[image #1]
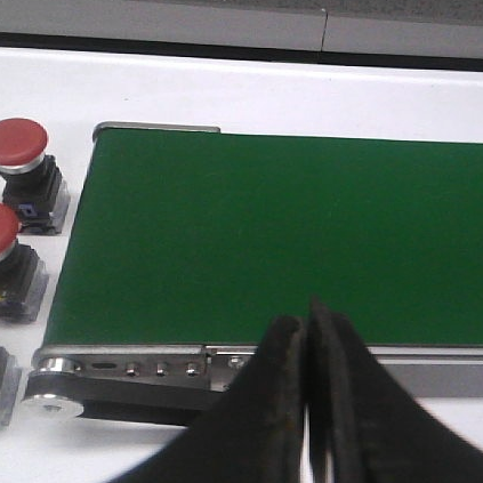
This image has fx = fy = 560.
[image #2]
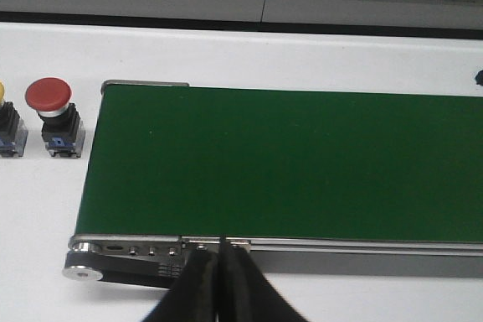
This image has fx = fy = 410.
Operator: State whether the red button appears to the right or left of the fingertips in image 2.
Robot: Left.
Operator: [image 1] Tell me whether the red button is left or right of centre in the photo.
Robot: Left.
